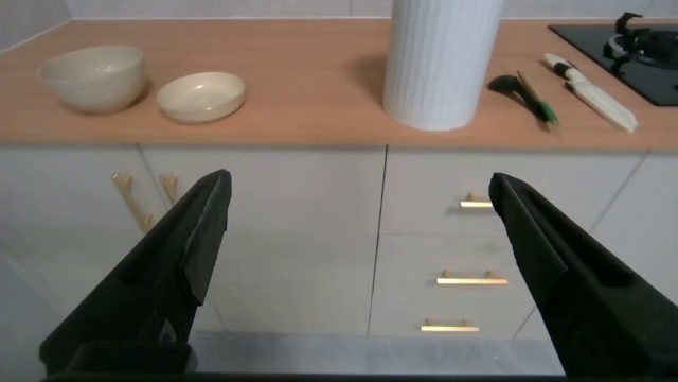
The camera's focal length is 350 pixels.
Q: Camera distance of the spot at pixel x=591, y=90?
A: 55.7 centimeters
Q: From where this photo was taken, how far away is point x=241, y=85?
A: 55.3 centimeters
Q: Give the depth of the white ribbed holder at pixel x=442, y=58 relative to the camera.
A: 41.4 centimeters
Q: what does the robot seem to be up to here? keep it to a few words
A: tidying up a kitchen counter, maybe
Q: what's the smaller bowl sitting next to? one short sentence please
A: it's next to a bigger white bowl on the counter.
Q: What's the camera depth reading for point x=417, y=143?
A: 47.9 centimeters
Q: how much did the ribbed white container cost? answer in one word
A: unknown
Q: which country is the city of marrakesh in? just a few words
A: it's in morocco
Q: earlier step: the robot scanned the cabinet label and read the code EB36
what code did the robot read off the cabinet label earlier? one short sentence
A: the code it read was EB36.
